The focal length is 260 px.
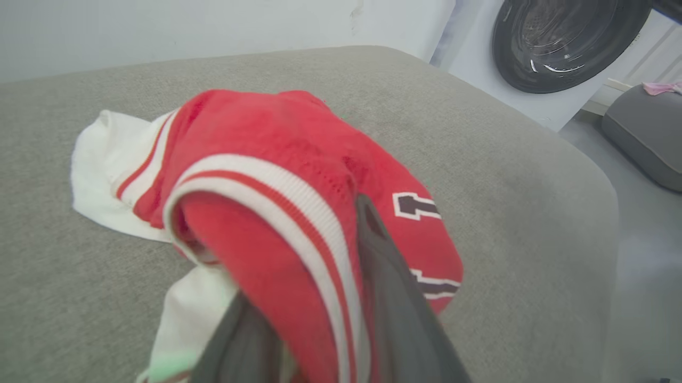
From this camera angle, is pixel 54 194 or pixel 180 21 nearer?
pixel 54 194

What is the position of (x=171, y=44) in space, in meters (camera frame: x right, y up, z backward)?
(-0.282, 0.236, -0.432)

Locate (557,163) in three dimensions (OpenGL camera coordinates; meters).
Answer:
(0.274, 0.025, -0.316)

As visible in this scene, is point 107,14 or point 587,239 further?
point 107,14

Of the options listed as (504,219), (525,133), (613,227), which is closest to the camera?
(504,219)

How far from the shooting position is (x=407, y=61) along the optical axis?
0.423m

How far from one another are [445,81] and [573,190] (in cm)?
22.6

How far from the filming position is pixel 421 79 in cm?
37.8

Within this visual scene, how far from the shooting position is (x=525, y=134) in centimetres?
34.6

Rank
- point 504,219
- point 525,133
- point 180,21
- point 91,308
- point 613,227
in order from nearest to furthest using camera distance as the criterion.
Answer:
point 91,308 < point 504,219 < point 613,227 < point 525,133 < point 180,21

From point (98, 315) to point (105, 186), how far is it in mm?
66

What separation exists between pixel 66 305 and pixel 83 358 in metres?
0.024

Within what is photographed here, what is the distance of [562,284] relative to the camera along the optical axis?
19.1cm

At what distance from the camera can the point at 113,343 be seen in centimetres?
9.7

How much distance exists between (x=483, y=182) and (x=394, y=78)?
0.187 meters

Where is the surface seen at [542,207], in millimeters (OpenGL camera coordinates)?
(197, -23, -246)

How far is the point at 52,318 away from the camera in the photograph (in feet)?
0.313

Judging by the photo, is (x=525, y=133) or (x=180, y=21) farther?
(x=180, y=21)

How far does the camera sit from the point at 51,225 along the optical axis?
11.8cm

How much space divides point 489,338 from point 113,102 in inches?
11.76

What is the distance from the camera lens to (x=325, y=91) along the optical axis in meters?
0.275

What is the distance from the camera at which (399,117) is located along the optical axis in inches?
10.83

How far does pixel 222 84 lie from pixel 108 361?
0.703 ft
